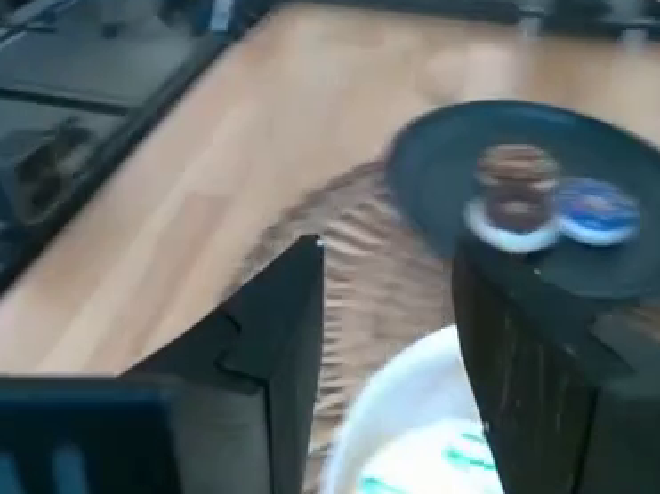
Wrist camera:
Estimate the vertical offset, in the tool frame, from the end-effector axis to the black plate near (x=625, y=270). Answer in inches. 4.2 in down
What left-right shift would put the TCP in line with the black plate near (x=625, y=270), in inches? 6.1 in right
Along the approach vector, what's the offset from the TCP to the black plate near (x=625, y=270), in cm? 18.8 cm
